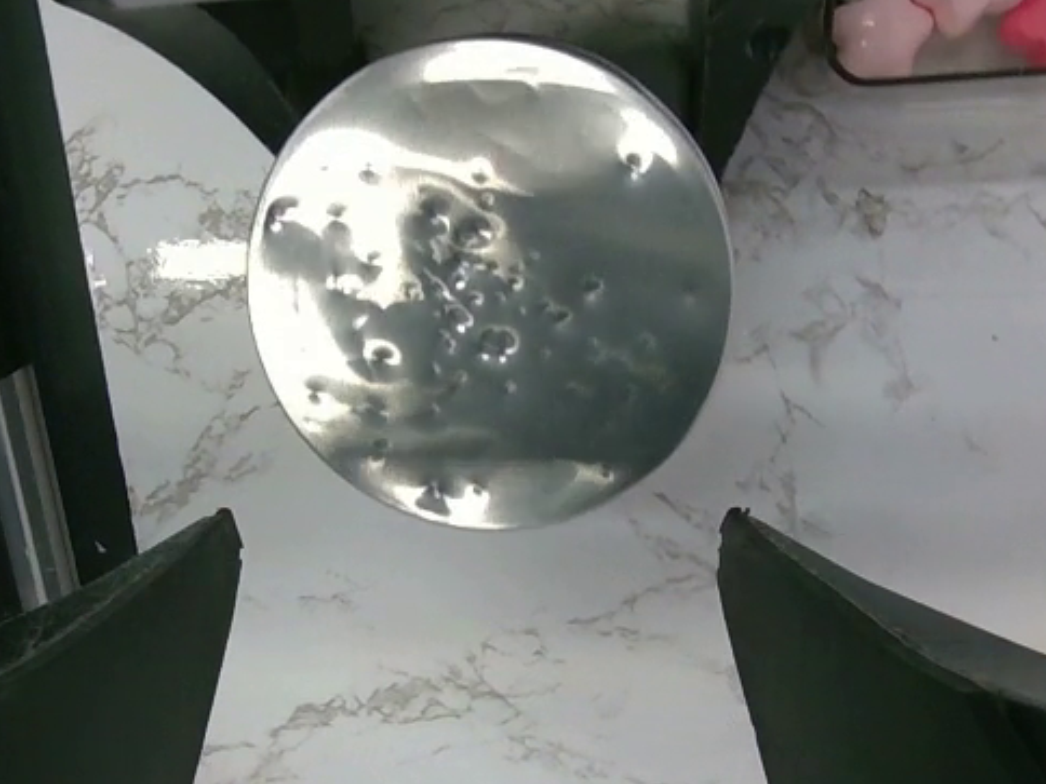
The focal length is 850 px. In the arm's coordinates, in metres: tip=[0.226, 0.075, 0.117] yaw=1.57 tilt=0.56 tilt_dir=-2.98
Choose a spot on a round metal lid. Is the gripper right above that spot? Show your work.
Round metal lid: pixel (493, 251)
Spot straight below the gripper: (478, 538)
Error right in the image ≈ 0.002 m
Error up in the image ≈ 0.051 m
Image right, in the arm's axes = (cos(yaw), sin(yaw)) = (cos(1.57), sin(1.57)) = (0.001, 1.000)
Image up, in the arm's axes = (-sin(yaw), cos(yaw)) = (-1.000, 0.001)
Move = error right * image right + error up * image up = 0.002 * (0.001, 1.000) + 0.051 * (-1.000, 0.001) = (-0.051, 0.002) m
Target = tip + move = (0.226, 0.075) + (-0.051, 0.002) = (0.175, 0.077) m
Length of the move = sqrt((-0.051)^2 + 0.002^2) = 0.051 m
Lined up (within 0.02 m)? 0.051 >= 0.02, so no
